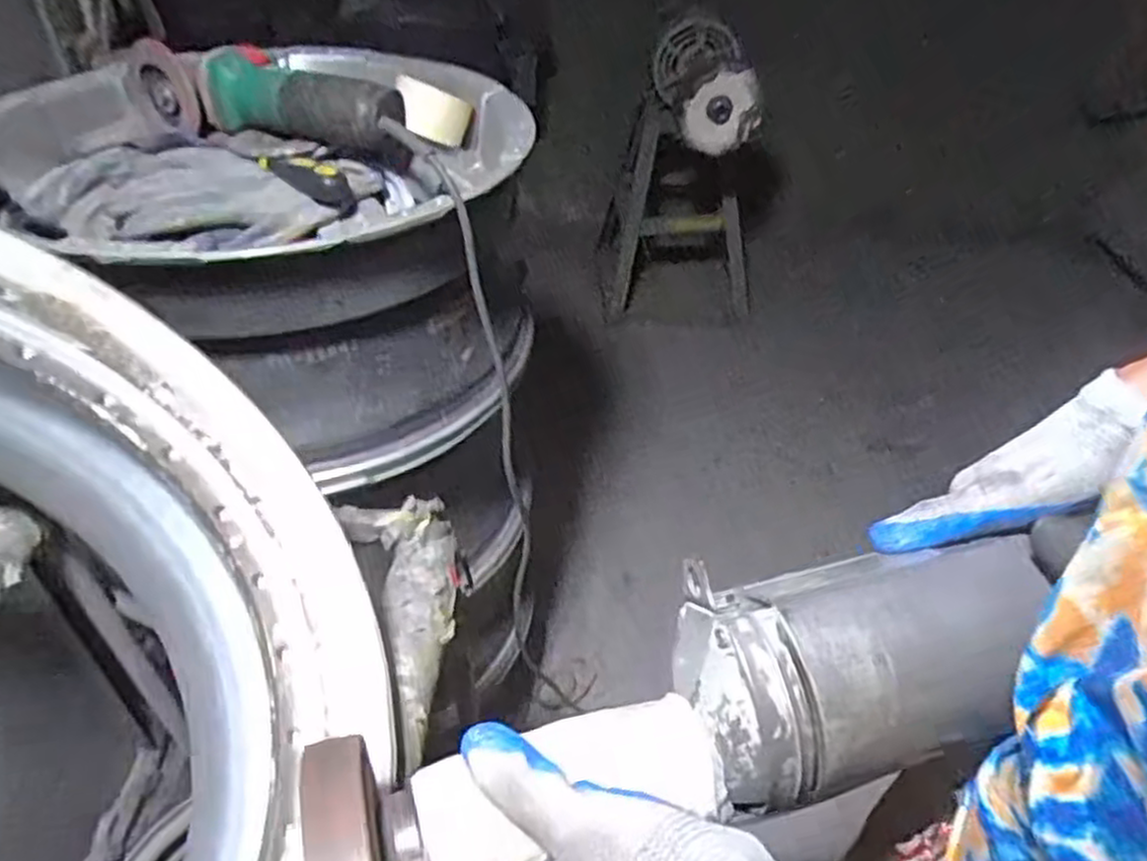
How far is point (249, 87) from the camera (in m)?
0.670
